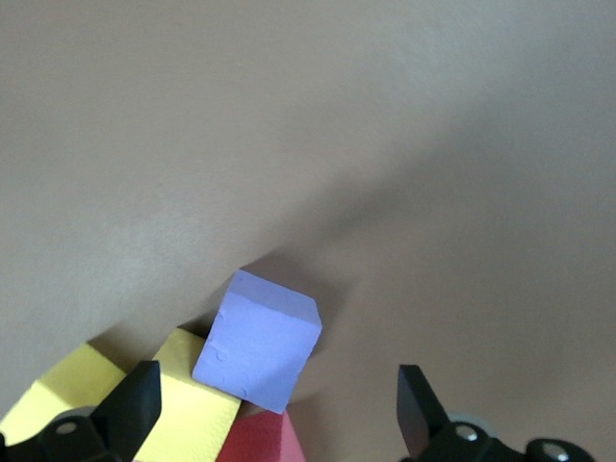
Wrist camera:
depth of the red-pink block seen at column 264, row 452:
25.7 centimetres
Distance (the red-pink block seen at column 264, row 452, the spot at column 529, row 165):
26.6 centimetres
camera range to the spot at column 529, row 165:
28.8 centimetres
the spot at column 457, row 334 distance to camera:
30.1 centimetres
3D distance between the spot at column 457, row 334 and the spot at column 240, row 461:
17.6 centimetres
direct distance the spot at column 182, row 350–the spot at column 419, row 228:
18.4 centimetres
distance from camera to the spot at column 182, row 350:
26.6 centimetres
